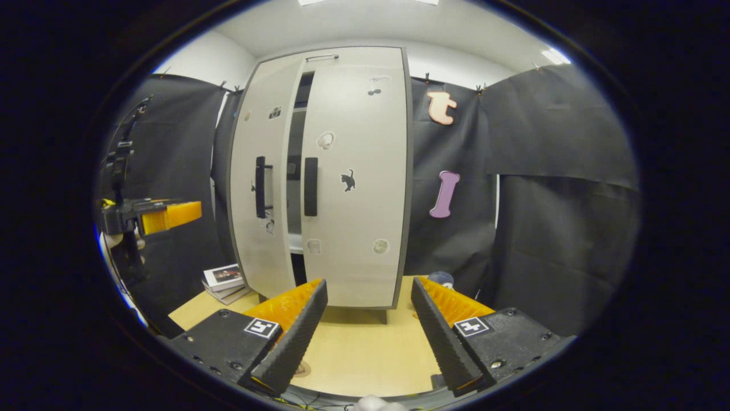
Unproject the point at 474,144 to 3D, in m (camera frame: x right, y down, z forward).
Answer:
(0.533, -0.367, 0.729)

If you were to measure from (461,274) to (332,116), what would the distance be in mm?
895

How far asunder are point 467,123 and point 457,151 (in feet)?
0.638

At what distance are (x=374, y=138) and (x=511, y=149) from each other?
33.00 inches

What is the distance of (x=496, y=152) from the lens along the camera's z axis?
2.281 feet

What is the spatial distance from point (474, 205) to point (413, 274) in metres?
0.464

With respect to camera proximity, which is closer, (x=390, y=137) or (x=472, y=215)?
(x=390, y=137)

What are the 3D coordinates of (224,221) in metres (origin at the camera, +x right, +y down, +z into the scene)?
(-0.682, 0.064, 0.687)

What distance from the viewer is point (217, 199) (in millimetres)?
679

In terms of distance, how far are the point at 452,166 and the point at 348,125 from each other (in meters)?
0.632

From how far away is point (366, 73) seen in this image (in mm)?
282

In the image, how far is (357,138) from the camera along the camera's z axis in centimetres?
30.5

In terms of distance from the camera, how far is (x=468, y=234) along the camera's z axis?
29.95 inches

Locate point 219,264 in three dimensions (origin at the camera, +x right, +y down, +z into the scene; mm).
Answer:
(-751, 312, 667)

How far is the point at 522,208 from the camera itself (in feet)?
2.059

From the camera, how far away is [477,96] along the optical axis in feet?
2.287

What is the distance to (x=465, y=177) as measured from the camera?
76.1cm

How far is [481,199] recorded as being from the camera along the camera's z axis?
29.36 inches

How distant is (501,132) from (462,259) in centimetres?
77.1

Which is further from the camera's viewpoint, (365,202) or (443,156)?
(443,156)

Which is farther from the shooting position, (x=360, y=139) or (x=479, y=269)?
(x=479, y=269)
